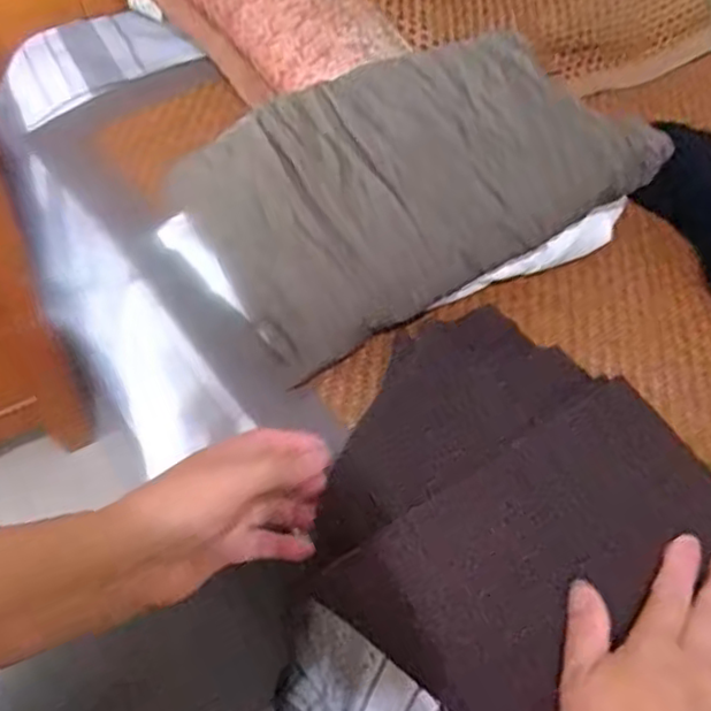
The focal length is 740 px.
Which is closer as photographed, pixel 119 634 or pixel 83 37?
pixel 119 634

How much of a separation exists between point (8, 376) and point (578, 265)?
66.4 cm

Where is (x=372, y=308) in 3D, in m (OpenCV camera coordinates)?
(0.011, -0.031, 0.491)

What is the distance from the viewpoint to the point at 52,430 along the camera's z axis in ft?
3.16

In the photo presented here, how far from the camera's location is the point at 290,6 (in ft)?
2.07

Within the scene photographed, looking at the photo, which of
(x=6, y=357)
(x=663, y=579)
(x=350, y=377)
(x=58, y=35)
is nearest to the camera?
(x=663, y=579)

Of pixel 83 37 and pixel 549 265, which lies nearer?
pixel 549 265

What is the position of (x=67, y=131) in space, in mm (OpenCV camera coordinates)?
(-265, -206, 685)

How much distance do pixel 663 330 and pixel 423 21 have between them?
1.095 ft

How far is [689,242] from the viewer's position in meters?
0.61

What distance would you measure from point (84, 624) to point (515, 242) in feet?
1.18

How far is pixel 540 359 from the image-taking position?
493mm

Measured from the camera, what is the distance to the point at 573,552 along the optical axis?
0.42 metres

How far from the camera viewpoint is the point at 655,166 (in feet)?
1.74

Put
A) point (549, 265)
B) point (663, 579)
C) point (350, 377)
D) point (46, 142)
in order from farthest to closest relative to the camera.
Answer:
point (46, 142), point (549, 265), point (350, 377), point (663, 579)

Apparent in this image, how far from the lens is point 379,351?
0.51 m

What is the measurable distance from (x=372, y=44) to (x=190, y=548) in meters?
0.44

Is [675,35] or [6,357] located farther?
[6,357]

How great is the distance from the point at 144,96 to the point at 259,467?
1.447 feet

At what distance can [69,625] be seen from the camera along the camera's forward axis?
0.35 metres

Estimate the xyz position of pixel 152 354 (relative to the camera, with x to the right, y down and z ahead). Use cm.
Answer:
(-20.0, -0.1, 73.2)

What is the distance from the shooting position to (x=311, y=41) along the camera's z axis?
0.62 meters

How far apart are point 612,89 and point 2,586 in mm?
703
